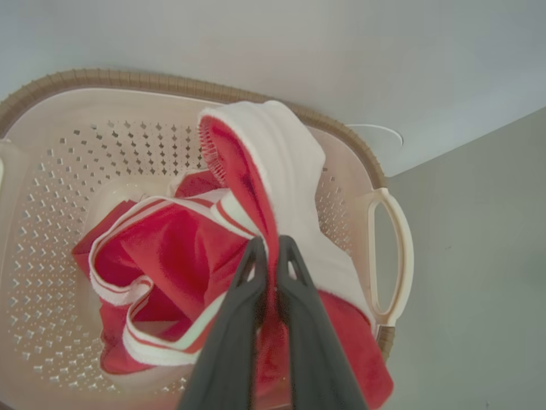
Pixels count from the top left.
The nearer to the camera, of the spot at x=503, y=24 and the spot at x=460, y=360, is the spot at x=503, y=24.
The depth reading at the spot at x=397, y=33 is 18.9 cm.
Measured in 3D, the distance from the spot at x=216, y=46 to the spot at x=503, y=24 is 19.3 cm.
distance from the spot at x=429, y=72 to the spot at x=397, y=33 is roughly 5.9 cm
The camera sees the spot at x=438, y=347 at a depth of 41.2 cm.
